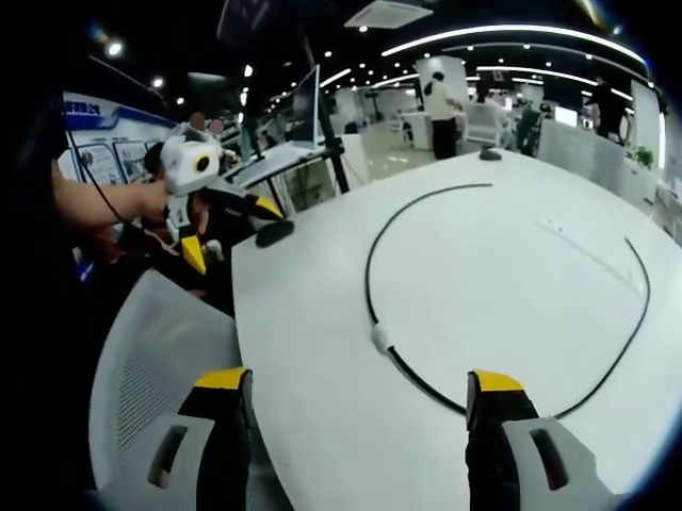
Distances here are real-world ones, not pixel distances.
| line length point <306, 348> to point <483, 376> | 21.7 cm |
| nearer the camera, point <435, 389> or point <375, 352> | Point <435, 389> |
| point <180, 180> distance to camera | 20.8 cm |
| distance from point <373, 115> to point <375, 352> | 588.9 cm |
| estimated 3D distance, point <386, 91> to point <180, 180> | 582.2 cm |
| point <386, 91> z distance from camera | 421.5 cm |
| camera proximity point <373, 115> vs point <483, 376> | Point <483, 376> |
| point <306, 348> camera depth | 25.9 cm |
